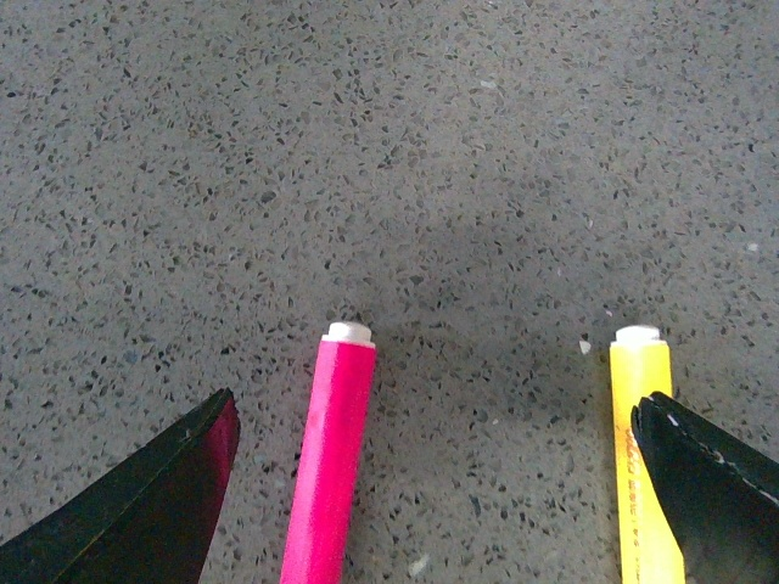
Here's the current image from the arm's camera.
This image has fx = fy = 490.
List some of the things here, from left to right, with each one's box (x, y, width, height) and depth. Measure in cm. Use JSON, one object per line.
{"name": "pink marker", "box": [281, 322, 95, 262], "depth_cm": 12.6}
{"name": "yellow marker", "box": [610, 326, 75, 258], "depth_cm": 13.1}

